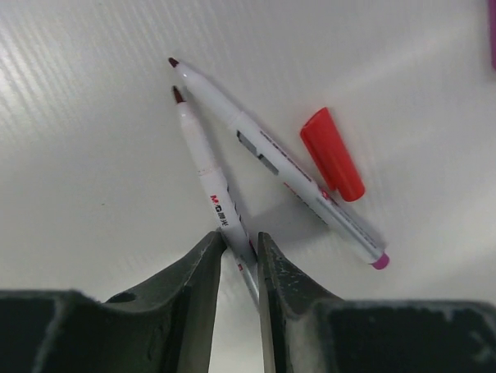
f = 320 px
1. How much do the fingers need to go left or right to get in line with the pen near (238,122)?
0.3 inches to the left.
2. How far does the arm still need to advance before the fingertips are even with the pen near (238,122)?
1.1 inches.
